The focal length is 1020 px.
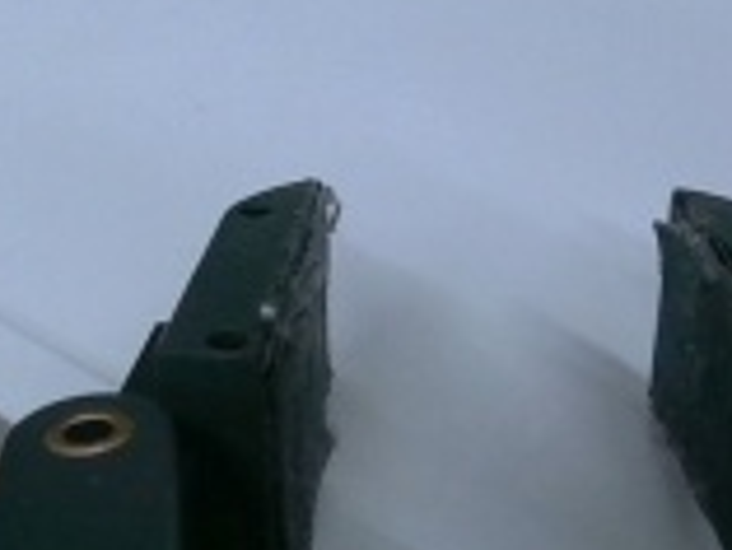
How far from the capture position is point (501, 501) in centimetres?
10.5

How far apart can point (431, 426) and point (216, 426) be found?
0.043 metres

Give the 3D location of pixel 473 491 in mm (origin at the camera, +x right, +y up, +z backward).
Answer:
(11, -23, -106)

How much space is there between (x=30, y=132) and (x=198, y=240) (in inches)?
1.26

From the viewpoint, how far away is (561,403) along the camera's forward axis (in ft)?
0.370

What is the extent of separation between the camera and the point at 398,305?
4.80 inches

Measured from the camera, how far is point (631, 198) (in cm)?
13.1

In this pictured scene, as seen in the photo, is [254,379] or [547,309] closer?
[254,379]

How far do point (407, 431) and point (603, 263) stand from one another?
1.33 inches

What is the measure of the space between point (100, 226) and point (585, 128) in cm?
6.7

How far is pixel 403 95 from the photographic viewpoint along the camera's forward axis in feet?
0.476

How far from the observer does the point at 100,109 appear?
5.66 inches

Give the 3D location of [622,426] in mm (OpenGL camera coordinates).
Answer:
(28, -16, -109)

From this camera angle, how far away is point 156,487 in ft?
0.210

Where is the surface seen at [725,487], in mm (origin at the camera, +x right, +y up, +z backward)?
(30, -18, -83)

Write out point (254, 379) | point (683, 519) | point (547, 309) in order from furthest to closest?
point (547, 309), point (683, 519), point (254, 379)

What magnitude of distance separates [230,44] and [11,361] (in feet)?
0.207

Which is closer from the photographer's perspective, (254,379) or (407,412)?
(254,379)

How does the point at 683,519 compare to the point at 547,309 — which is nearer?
the point at 683,519

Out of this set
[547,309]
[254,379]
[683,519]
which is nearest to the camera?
[254,379]

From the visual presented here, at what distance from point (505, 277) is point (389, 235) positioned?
0.052ft

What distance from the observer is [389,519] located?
0.105 m

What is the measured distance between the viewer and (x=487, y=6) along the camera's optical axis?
158mm
